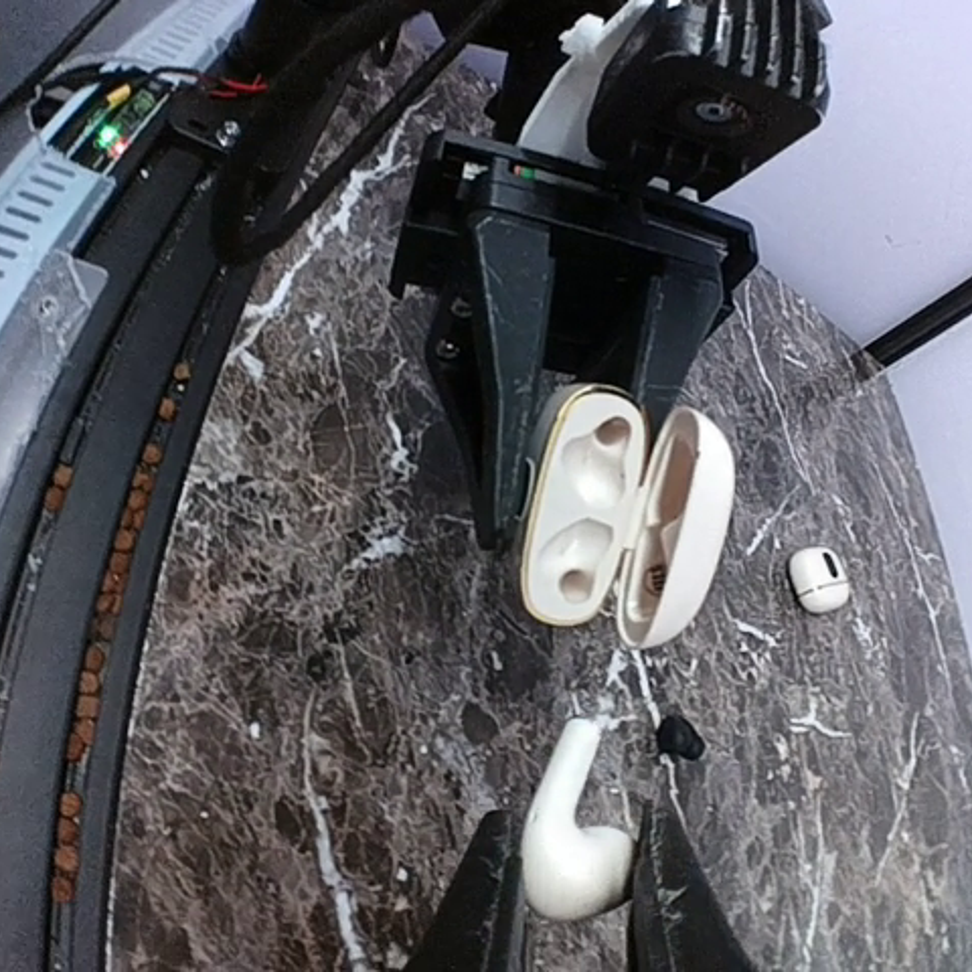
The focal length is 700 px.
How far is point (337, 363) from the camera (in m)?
0.290
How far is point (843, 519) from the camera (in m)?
0.543
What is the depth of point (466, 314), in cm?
18.0
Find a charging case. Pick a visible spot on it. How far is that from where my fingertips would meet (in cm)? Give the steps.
Where the fingertips would meet: pixel (576, 840), depth ≈ 9.4 cm
Charging case: pixel (626, 517), depth ≈ 15.1 cm
Ahead = object depth - fingertip depth = 15.1 - 9.4 = 5.7 cm
Right of the fingertips ≈ 1.1 cm
Down from the fingertips ≈ -4.6 cm
Straight-line distance = sqrt(ahead^2 + right^2 + down^2) = sqrt(5.7^2 + 1.1^2 + (-4.6)^2) = 7.4 cm
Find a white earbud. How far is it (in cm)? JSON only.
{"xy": [578, 869], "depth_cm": 7.8}
